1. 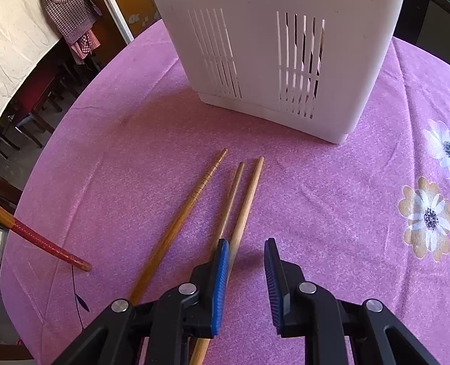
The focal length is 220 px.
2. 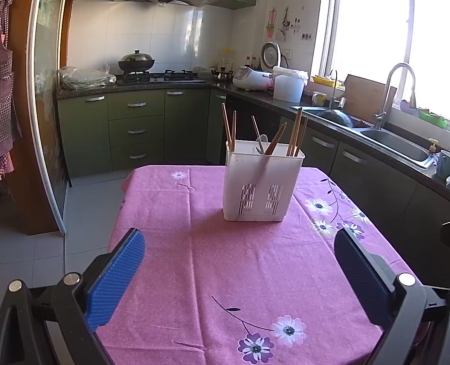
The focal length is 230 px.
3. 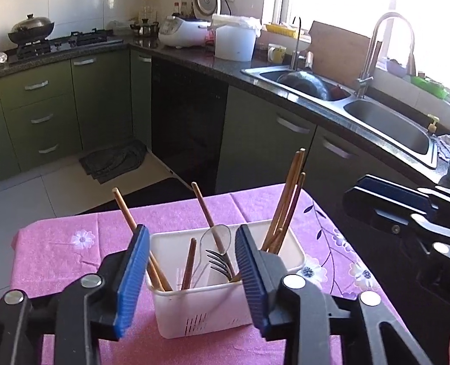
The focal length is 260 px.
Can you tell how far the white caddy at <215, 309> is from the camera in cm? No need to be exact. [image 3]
24
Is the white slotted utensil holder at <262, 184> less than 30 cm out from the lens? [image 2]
no
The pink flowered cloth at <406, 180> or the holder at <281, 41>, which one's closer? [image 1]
holder
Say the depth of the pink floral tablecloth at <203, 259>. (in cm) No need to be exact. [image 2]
38
